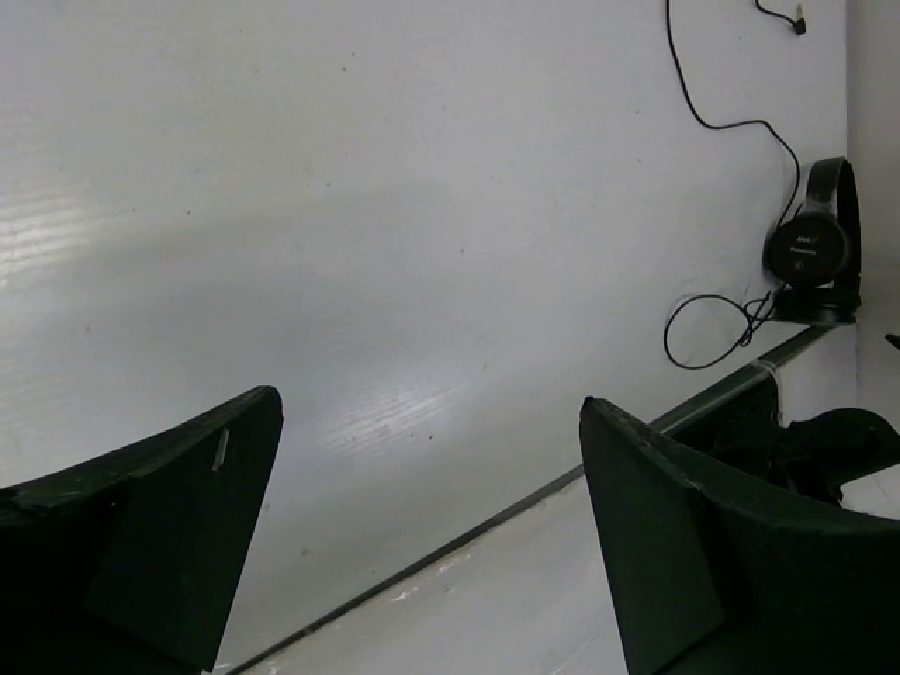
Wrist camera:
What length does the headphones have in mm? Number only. 149
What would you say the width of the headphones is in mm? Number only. 87
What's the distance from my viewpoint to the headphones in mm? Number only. 520
